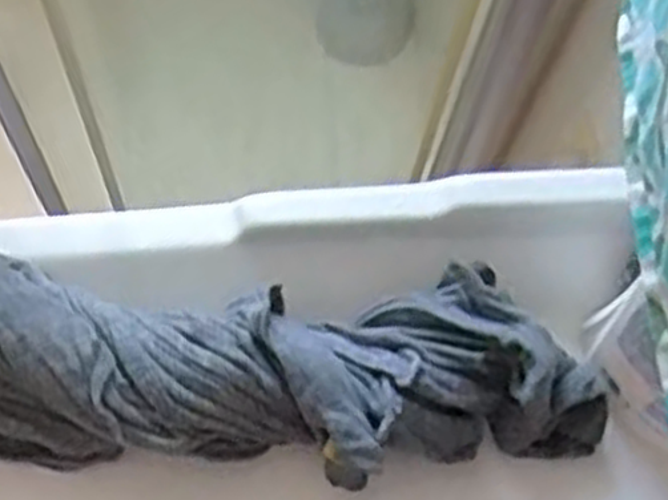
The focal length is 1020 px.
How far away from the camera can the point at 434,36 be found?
1.420 metres

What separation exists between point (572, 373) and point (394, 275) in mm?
108

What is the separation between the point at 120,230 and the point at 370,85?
3.155 feet

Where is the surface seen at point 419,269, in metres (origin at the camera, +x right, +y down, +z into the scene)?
(0.047, 0.011, 0.565)

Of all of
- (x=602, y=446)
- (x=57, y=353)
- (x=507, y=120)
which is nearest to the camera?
(x=57, y=353)

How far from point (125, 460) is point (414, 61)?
39.86 inches

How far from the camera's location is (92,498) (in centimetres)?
52.0

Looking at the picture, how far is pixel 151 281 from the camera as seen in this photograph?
541 mm

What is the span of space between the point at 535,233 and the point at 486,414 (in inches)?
3.99

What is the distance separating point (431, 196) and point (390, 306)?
0.063 metres

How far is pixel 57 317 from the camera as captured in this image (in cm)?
47.1

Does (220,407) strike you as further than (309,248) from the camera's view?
No

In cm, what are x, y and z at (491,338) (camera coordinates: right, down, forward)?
(7.7, 4.3, 50.7)

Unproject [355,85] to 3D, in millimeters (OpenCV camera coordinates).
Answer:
(31, -235, 1459)

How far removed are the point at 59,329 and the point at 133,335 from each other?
0.115 feet

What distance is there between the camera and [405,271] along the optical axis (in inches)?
22.24

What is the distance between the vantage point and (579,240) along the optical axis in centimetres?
55.1

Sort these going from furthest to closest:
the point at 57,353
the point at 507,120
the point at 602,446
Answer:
the point at 507,120 → the point at 602,446 → the point at 57,353

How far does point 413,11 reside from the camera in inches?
55.51

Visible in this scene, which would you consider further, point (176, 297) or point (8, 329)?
point (176, 297)

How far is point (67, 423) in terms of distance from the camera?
18.97 inches

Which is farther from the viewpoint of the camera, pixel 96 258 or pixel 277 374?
pixel 96 258

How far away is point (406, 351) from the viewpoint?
505mm
